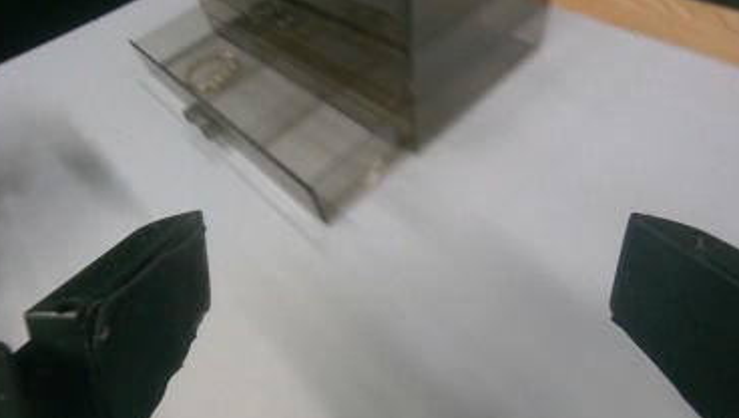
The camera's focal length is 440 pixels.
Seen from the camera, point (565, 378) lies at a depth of 7 inches.
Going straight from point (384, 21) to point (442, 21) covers 1 inch.
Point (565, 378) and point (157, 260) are 7 inches apart.
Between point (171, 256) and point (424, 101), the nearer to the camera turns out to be point (171, 256).
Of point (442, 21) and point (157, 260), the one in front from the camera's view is point (157, 260).
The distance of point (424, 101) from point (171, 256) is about 7 inches.
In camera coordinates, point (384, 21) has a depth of 8 inches.
